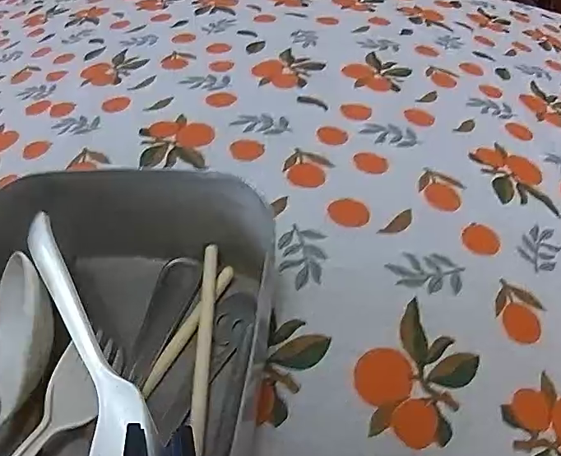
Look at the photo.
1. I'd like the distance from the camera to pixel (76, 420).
About 15.9 cm.
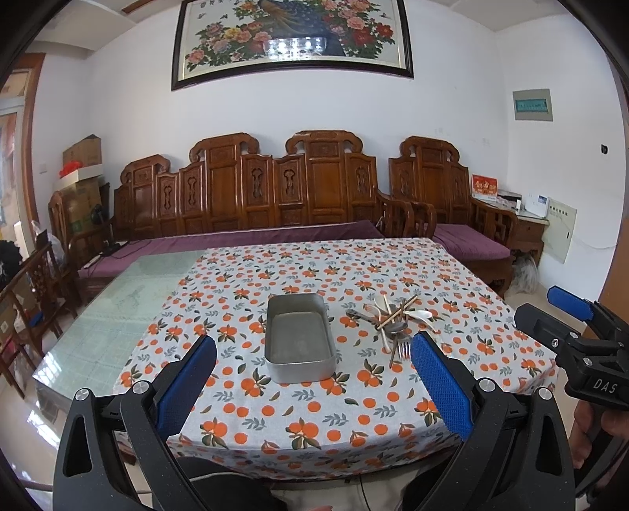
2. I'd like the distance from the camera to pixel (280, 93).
About 135.4 cm.
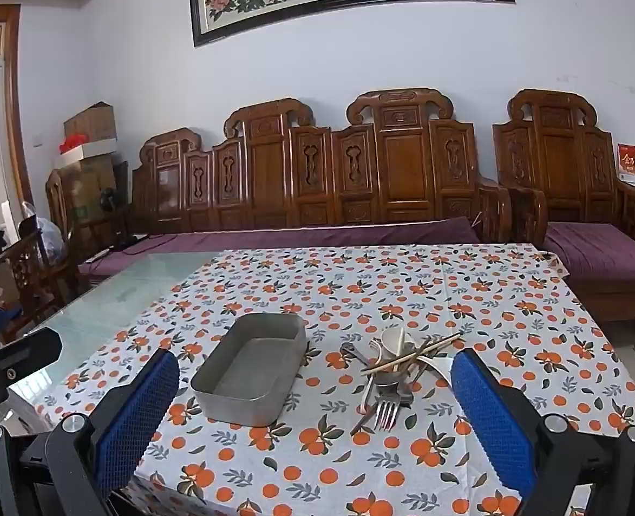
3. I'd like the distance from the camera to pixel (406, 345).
About 50.8 cm.
